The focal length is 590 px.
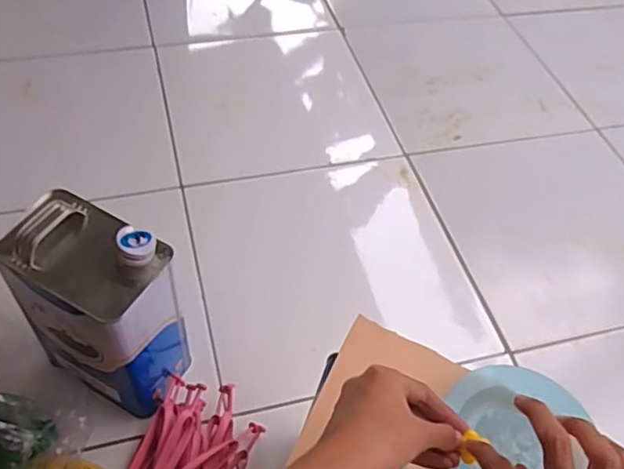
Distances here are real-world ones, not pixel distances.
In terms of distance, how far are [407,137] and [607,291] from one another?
41.0 centimetres

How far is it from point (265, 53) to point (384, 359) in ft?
2.733

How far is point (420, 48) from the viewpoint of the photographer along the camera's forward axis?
119.7cm

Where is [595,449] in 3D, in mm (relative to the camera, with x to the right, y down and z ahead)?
(158, 119, 333)

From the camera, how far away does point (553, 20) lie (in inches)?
52.21

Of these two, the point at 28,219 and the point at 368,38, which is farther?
the point at 368,38

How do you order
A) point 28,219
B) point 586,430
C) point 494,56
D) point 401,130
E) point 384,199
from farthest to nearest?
point 494,56
point 401,130
point 384,199
point 28,219
point 586,430

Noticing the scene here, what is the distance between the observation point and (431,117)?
3.577 feet

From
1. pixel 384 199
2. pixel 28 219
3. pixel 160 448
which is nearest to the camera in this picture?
pixel 28 219

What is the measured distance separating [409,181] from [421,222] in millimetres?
88

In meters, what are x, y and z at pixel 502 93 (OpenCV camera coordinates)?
(0.360, -0.266, 1.128)

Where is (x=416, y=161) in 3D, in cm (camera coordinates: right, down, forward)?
(18.4, -12.7, 103.9)

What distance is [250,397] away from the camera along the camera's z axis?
75.2 centimetres

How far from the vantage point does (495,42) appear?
1.208 metres

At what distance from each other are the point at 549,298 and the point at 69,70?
2.979 feet

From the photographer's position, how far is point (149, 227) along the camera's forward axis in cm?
86.0

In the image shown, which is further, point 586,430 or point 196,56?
point 196,56

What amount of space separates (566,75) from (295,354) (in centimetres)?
84.1

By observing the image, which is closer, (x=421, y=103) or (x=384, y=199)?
(x=384, y=199)

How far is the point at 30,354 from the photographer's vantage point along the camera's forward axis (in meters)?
0.717

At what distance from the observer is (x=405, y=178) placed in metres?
1.004

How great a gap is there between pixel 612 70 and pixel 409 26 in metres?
0.427

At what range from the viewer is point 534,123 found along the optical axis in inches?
43.44
